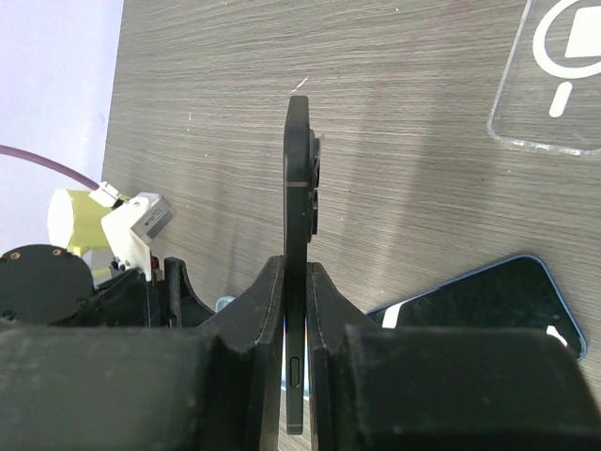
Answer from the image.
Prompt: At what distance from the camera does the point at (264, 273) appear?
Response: Roughly 12.2 centimetres

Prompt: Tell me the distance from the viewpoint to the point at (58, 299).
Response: Roughly 22.6 centimetres

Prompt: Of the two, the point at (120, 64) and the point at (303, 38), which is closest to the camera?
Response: The point at (303, 38)

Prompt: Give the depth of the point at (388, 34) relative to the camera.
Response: Roughly 31.3 centimetres

